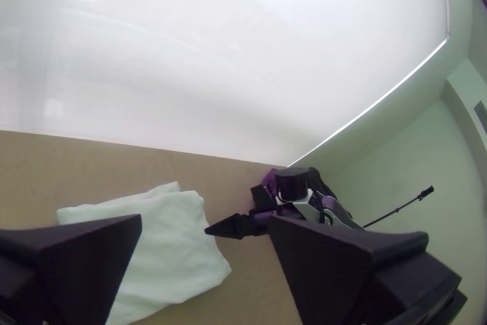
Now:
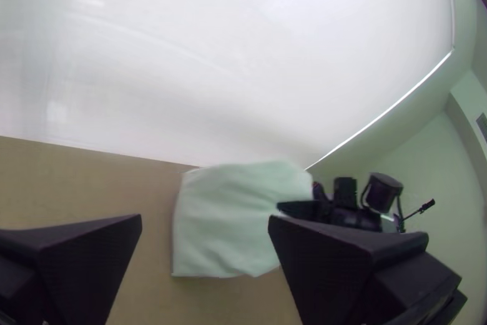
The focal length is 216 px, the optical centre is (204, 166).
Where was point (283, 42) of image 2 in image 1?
[274, 29]
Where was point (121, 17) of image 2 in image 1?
[113, 10]
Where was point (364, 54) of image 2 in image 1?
[356, 39]
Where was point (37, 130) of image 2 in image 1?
[35, 125]
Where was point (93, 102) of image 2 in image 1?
[88, 94]
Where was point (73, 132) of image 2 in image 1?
[70, 124]
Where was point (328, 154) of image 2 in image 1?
[326, 141]
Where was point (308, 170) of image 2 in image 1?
[306, 157]
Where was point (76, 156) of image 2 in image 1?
[73, 146]
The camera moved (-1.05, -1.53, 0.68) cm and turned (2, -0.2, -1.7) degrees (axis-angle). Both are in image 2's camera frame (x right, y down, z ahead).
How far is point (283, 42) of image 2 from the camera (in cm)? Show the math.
In image 1: (274, 29)
Lens distortion: too large to triangulate
Estimated depth ≈ 43.3 cm
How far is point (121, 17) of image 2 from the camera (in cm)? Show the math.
In image 1: (113, 10)
Lens distortion: too large to triangulate
Estimated depth ≈ 30.8 cm
